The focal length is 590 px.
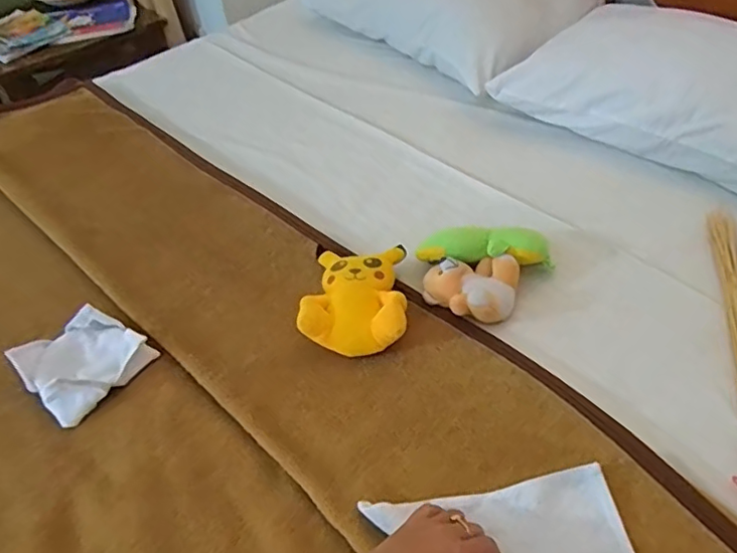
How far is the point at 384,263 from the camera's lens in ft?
2.623

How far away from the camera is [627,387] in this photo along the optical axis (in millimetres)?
671

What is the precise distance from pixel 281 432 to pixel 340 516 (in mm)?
121

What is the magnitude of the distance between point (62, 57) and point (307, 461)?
5.184ft

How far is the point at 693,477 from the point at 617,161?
0.599 m

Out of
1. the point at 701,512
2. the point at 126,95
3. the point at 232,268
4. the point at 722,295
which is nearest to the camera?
the point at 701,512

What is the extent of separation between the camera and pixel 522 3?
47.09 inches

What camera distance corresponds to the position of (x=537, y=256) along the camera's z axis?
78.6cm

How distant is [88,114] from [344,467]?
3.391ft

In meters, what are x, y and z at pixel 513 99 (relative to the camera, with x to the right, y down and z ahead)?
(0.267, -0.326, 1.065)

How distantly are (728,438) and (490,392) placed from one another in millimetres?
251

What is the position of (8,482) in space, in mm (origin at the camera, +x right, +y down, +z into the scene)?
(-392, 225, 676)

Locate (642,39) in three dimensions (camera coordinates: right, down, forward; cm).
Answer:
(48.3, -41.7, 100.7)

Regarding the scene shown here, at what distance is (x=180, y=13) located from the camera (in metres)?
1.778

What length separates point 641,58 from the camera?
0.966 m

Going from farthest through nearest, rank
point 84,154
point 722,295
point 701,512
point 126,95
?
point 126,95 > point 84,154 > point 722,295 > point 701,512

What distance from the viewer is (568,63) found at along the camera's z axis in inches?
39.37

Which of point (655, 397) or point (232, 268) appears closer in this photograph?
point (655, 397)

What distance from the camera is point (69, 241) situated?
985 mm

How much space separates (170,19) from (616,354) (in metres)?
1.661

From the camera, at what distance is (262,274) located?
882 mm

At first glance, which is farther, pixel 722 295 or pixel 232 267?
pixel 232 267

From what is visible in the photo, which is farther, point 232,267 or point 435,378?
point 232,267
